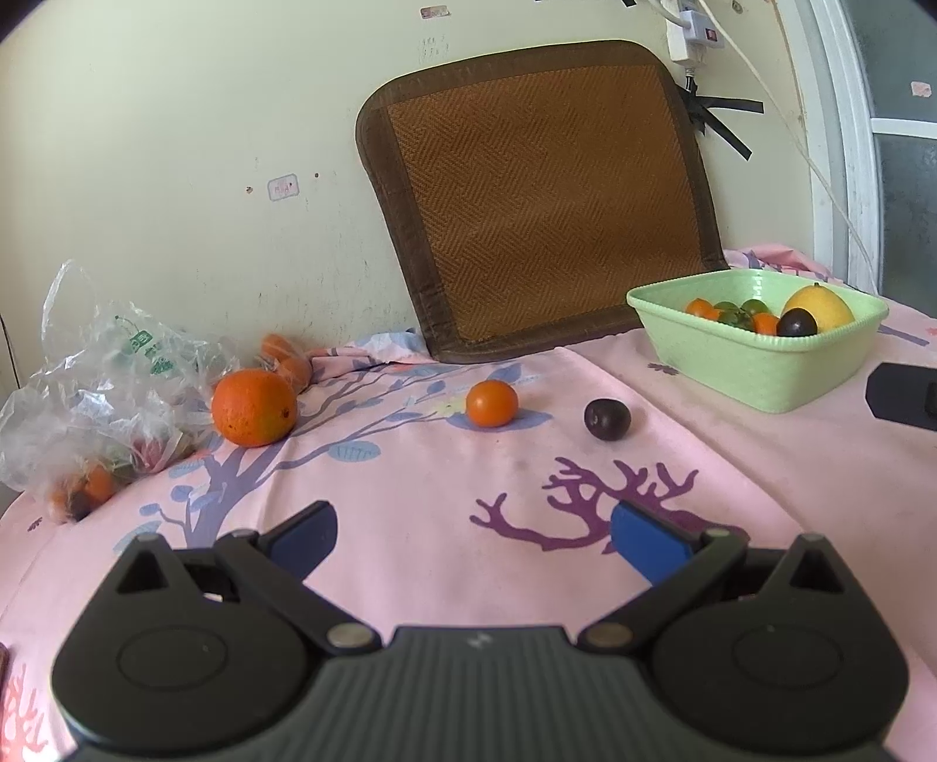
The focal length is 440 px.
Does the small orange fruit at 492,402 come in narrower than 0.07 m? Write 1 for yes and 0 for no. -> 1
Moving the light green basket at 725,370 toward the small orange fruit at 492,402: is that a move to the left or to the right in this view? -> Left
